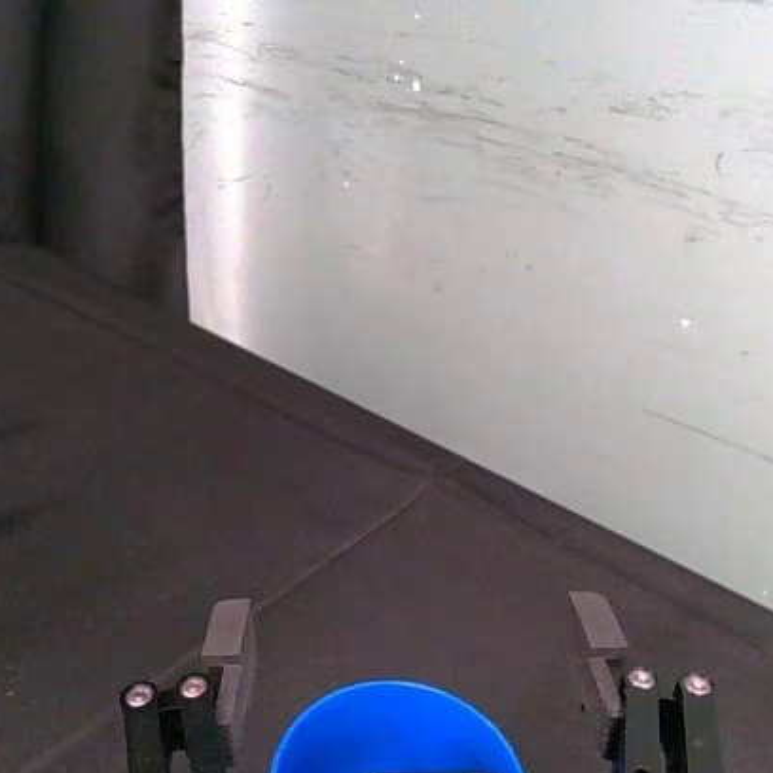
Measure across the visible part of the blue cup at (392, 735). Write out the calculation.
Real size ≈ 5.9 cm
Edges: (277, 744), (498, 727)
Size in pixels = √((498 − 277)² + (744 − 727)²) = 222 px
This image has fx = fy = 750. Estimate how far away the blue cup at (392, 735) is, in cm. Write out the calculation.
Depth = focal length × real size ÷ size in pixels = 750 × 5.9 ÷ 222 = 19.9 cm
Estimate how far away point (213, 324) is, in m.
1.087
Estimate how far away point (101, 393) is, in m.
0.536
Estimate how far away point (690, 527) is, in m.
0.690
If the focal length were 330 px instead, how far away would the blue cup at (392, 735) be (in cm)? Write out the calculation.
Depth = focal length × real size ÷ size in pixels = 330 × 5.9 ÷ 222 = 8.8 cm
